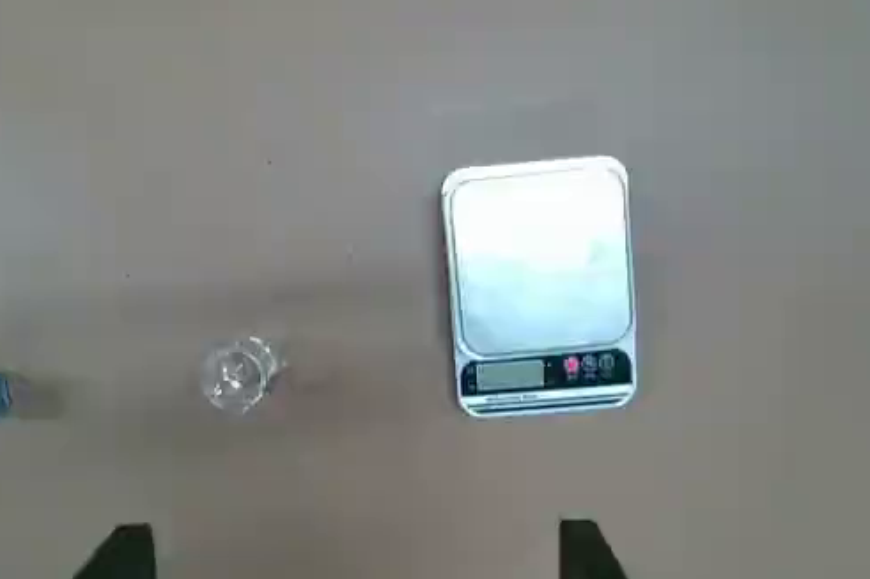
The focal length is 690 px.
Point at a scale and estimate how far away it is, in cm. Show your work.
Pixel: (537, 232)
Edges: (533, 163), (548, 412)
Apparent size = sqrt((548 - 533)^2 + (412 - 163)^2) = 249 px
True size: about 20.3 cm
Depth = focal length * true size / apparent size = 690 * 20.3 / 249 = 56.3 cm
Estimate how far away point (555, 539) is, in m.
0.59
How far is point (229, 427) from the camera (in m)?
0.59
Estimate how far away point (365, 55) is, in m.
0.55
